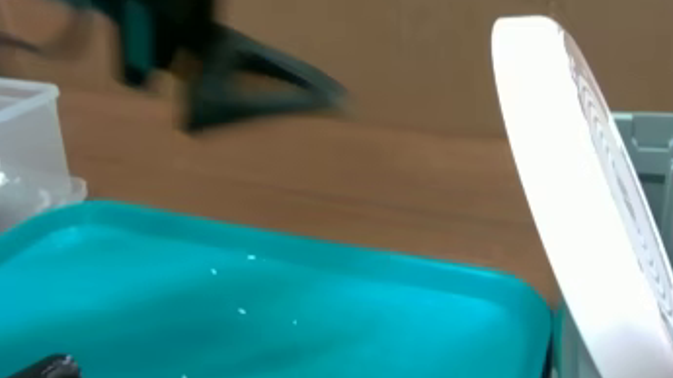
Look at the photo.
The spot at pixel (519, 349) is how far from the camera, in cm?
Approximately 36.0 cm.

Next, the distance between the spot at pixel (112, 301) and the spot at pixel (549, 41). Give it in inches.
Just about 13.8 in.

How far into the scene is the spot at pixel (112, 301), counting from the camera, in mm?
The camera is 443 mm from the spot at pixel (112, 301).

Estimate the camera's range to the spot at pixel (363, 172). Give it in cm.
Close to 59.5 cm.

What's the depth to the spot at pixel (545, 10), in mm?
That's 561 mm.

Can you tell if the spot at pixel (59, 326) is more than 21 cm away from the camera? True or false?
true

